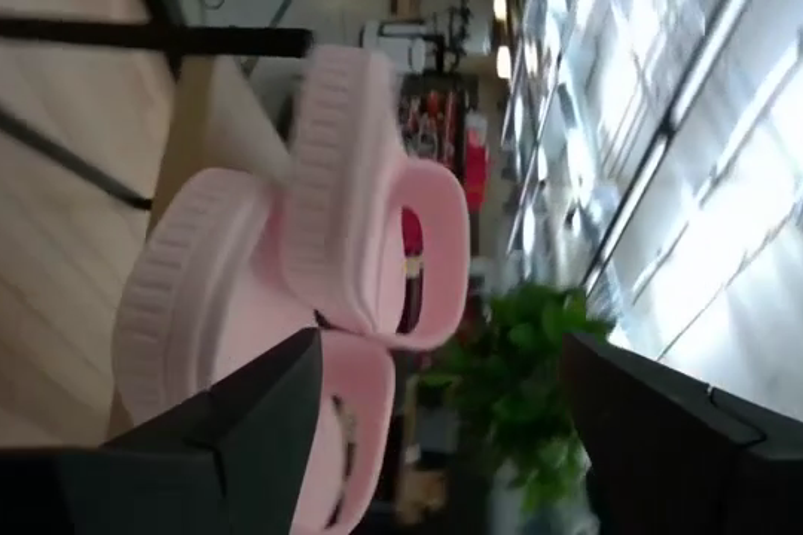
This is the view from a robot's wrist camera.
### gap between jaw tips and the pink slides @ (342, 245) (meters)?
about 0.049m

